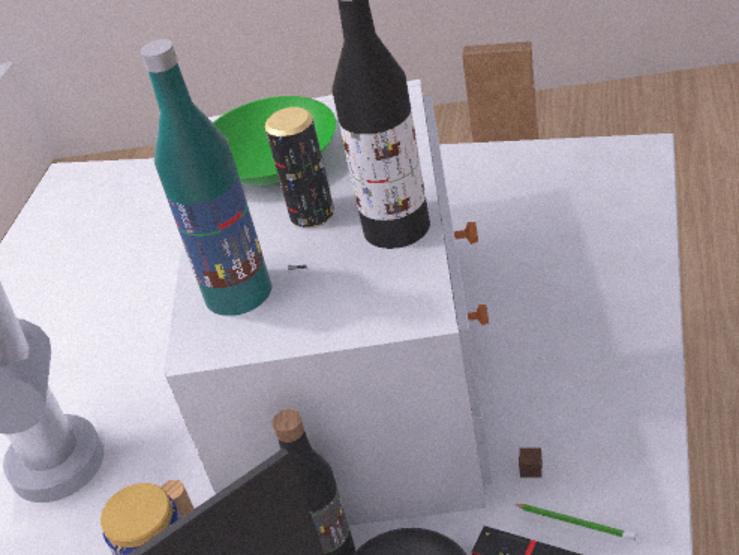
depth to the block seen at (531,462) = 1.26 meters
farther one between pixel (87,222) and pixel (588,521) = pixel (87,222)
the bottle seen at (317,489) distance from lens = 1.13 meters
